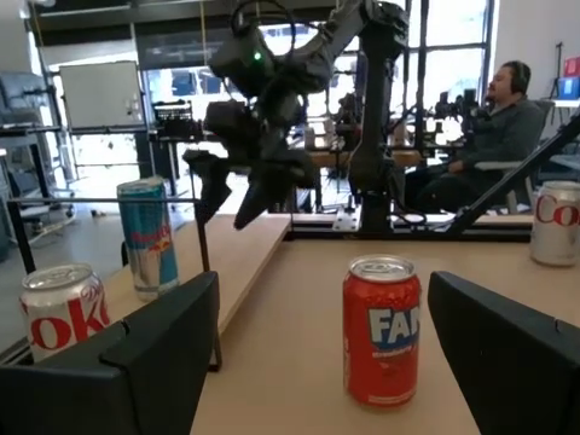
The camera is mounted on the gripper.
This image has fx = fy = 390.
The along-axis distance from the fingertips to the red can near <383, 288> works out to 7 in.
Aligning the TCP with the red can near <383, 288> requires a shift to the right.
